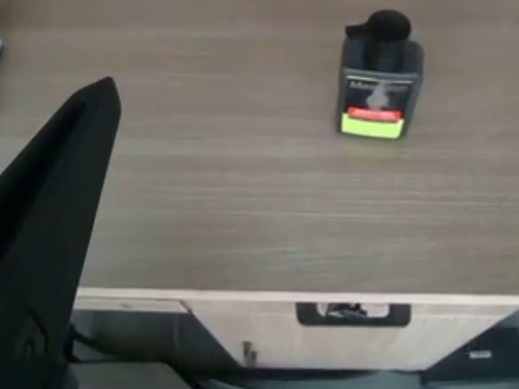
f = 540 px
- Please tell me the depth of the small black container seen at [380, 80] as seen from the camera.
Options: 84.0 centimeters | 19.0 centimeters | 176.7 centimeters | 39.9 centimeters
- 39.9 centimeters
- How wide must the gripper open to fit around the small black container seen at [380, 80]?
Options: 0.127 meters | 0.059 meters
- 0.059 meters
